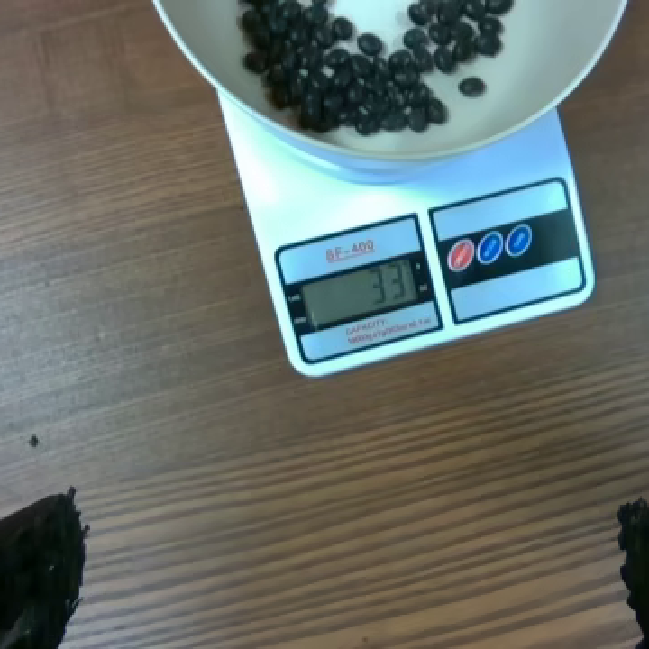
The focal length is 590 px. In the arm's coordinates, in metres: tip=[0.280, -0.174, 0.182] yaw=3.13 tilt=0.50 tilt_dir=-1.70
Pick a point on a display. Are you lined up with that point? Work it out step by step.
Display: pixel (348, 296)
Where the gripper would land: (339, 409)
Gap right in the image ≈ 0.003 m
Gap up in the image ≈ 0.054 m
Image right, in the arm's axes = (cos(yaw), sin(yaw)) = (cos(3.13), sin(3.13)) = (-1.000, 0.012)
Image up, in the arm's axes = (-sin(yaw), cos(yaw)) = (-0.012, -1.000)
Move = gap right · image right + gap up · image up = 0.003 · (-1.000, 0.012) + 0.054 · (-0.012, -1.000) = (-0.004, -0.054) m
New position = tip + move = (0.280, -0.174) + (-0.004, -0.054) = (0.276, -0.228) m
Length of the move = √((-0.004)² + (-0.054)²) = 0.054 m
Lined up (within 0.02 m)? 0.054 ≥ 0.02, so no
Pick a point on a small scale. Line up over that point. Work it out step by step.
Small scale: pixel (420, 258)
Where the gripper would land: (339, 409)
Gap right in the image ≈ 0.036 m
Gap up in the image ≈ 0.072 m
Image right, in the arm's axes = (cos(yaw), sin(yaw)) = (cos(3.13), sin(3.13)) = (-1.000, 0.012)
Image up, in the arm's axes = (-sin(yaw), cos(yaw)) = (-0.012, -1.000)
Move = gap right · image right + gap up · image up = 0.036 · (-1.000, 0.012) + 0.072 · (-0.012, -1.000) = (-0.037, -0.072) m
New position = tip + move = (0.280, -0.174) + (-0.037, -0.072) = (0.243, -0.246) m
Length of the move = √((-0.037)² + (-0.072)²) = 0.081 m
Lined up before moving (within 0.02 m)? 0.081 ≥ 0.02, so no
